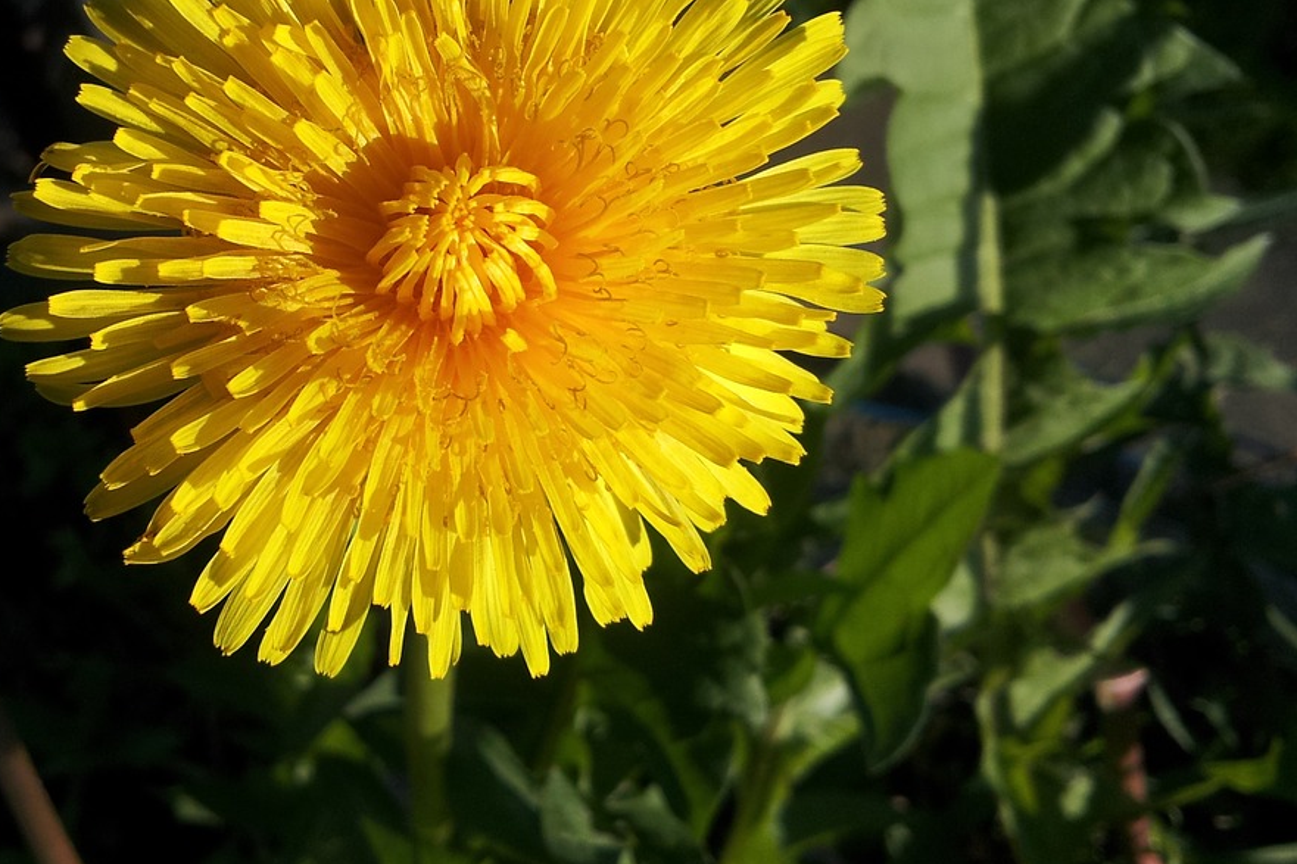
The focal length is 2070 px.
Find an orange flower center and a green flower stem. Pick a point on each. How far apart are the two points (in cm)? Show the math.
Orange flower center: pixel (464, 246), depth ~ 11.1 cm
Green flower stem: pixel (427, 746), depth ~ 12.1 cm
Difference across the image ~ 2.9 cm
Depth difference = 12.1 - 11.1 = 1.0 cm
Distance = sqrt(difference across the image**2 + depth difference**2) = sqrt(2.9**2 + 1.0**2) = 3.1 cm
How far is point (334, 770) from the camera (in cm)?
13.2
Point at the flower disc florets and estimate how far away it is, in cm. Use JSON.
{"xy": [446, 242], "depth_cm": 11.1}
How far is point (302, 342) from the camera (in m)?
0.109
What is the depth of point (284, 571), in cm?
10.9
